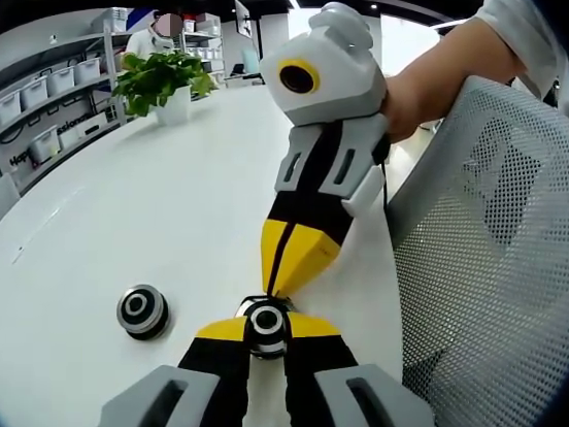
### Let me know the depth of the spot at pixel (x=354, y=292).
A. 155 mm
B. 86 mm
A.

### Next: the spot at pixel (x=382, y=260) or the spot at pixel (x=142, y=326), which is closer to the camera?
A. the spot at pixel (x=142, y=326)
B. the spot at pixel (x=382, y=260)
A.

### distance from camera to the spot at pixel (x=328, y=254)?
A. 120 mm
B. 65 mm
A.

### Need the farther of the spot at pixel (x=236, y=105) and the spot at pixel (x=190, y=270) from the camera.
A. the spot at pixel (x=236, y=105)
B. the spot at pixel (x=190, y=270)
A.

### What is the distance between the spot at pixel (x=236, y=105) and the spot at pixel (x=298, y=297), measured point to point?
A. 3986 mm
B. 1827 mm
C. 837 mm
C.

### From this vantage point, how far off is the spot at pixel (x=298, y=297)?
A. 79 mm
B. 40 mm
C. 303 mm
D. 154 mm
D.

### Distance of the spot at pixel (x=354, y=292) relative to the spot at pixel (x=142, y=326)?
A. 97 mm
B. 157 mm
B.

